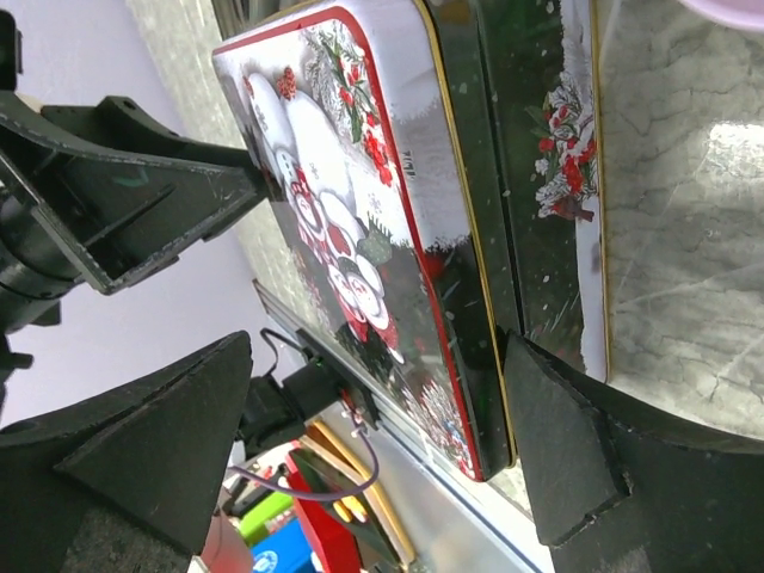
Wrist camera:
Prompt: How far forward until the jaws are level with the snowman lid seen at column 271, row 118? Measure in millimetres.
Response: 82 mm forward.

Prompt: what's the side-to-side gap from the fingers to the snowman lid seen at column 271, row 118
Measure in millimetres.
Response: My estimate is 41 mm to the left.

